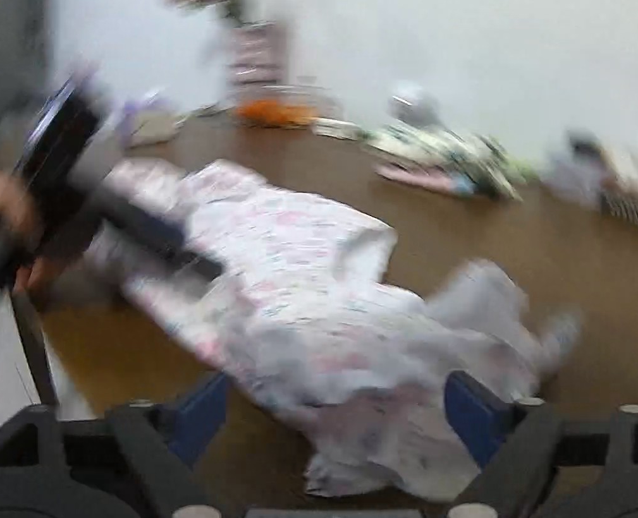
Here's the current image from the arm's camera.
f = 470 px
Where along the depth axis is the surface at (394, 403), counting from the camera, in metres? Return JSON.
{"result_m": 0.203}

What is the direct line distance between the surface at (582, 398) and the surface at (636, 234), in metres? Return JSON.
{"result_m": 0.402}

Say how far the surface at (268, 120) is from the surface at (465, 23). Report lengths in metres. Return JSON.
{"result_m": 0.486}

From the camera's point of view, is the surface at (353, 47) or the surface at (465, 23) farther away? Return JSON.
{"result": "surface at (353, 47)"}

